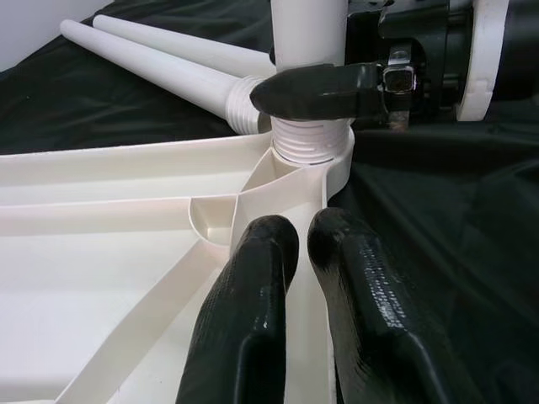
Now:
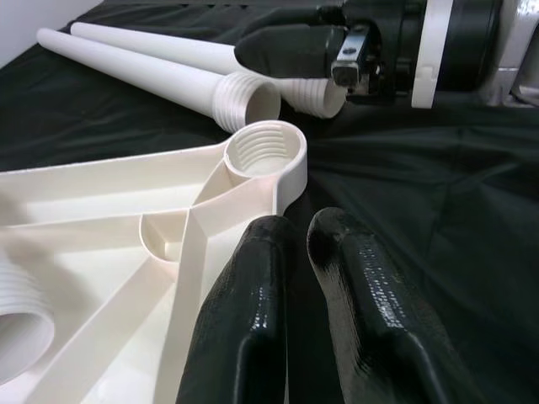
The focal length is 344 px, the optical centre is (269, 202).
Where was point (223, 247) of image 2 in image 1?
hidden
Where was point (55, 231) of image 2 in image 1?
[102, 214]
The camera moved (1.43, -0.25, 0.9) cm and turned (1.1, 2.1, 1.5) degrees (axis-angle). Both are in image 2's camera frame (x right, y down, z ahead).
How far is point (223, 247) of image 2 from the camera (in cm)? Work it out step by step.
Same point in image 1: hidden, so can't triangulate
Depth ~ 18.6 cm
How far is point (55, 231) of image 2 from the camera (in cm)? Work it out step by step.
Same point in image 1: (102, 214)
Lens distortion: small
Corrected for the turn = (102, 214) rotated by (-1.1, -2.1, -1.5) degrees = (86, 226)
Shift in x = 86 - 55 = 31 px
Pixels from centre = 86 - 269 = -183 px
Depth = (focal length * move right - pixels from centre * move ahead) / shift = (344 * 1.43 - (-183) * 0.9) / 31 = (491.92 - (-164.7)) / 31 = 656.62 / 31 = 21.2 cm
